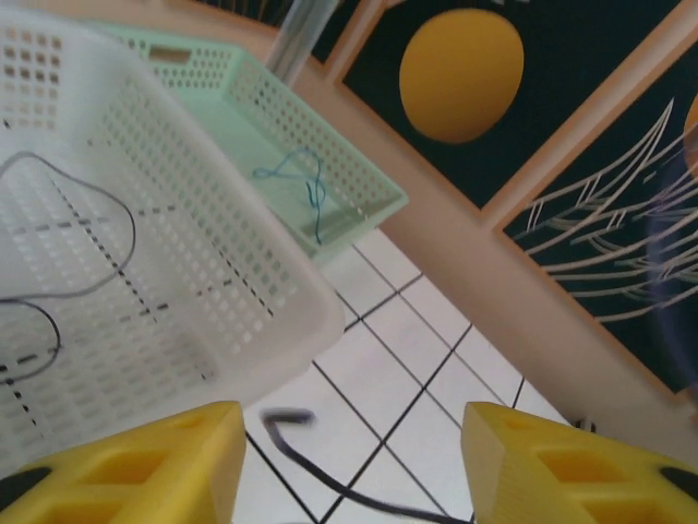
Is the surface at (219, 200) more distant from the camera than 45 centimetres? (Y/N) N
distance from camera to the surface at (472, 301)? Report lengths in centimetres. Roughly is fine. About 67 centimetres.
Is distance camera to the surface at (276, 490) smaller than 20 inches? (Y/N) Y
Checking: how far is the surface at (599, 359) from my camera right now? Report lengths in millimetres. 594 millimetres.
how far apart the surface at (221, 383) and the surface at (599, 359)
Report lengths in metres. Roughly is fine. Around 0.57 metres.
